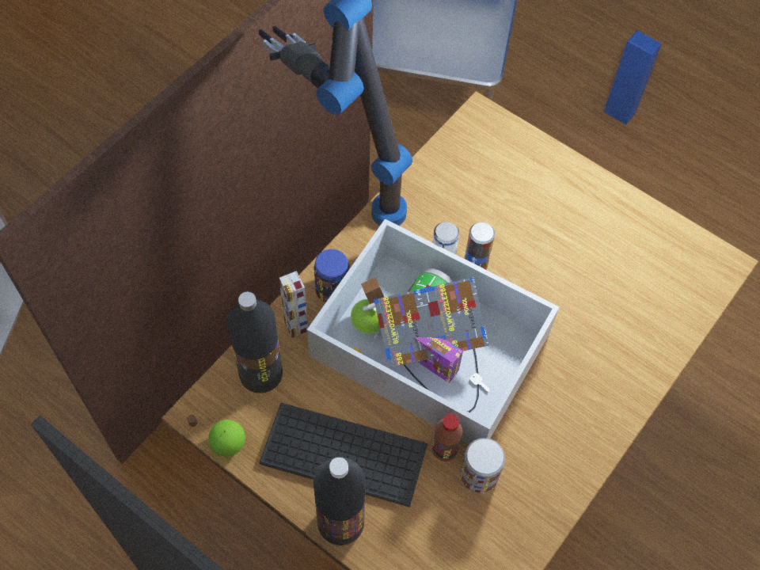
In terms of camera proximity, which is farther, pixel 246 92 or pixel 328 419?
pixel 246 92

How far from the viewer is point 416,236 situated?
2.084 metres

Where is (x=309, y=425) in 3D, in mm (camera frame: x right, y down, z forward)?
(-138, 275, 1984)

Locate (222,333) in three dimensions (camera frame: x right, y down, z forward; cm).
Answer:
(-44.2, 13.7, 285.6)

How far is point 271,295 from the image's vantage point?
2989mm

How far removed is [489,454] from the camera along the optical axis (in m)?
1.865

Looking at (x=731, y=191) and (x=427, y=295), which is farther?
(x=731, y=191)

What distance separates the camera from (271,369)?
1.962 meters

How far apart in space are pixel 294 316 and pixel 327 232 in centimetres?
107.0

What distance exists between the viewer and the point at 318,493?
1689mm

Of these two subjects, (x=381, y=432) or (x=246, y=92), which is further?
(x=246, y=92)

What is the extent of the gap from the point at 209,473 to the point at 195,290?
55.3 centimetres

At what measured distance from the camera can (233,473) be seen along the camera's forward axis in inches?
76.77

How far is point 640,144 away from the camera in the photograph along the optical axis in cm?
338.4

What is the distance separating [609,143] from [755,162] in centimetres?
48.4

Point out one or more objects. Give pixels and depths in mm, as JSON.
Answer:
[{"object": "jar", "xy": [329, 272], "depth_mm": 2044}, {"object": "bottle", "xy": [255, 343], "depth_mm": 1842}]

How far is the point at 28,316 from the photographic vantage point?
3015mm

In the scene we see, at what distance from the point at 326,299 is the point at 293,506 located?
0.439 metres
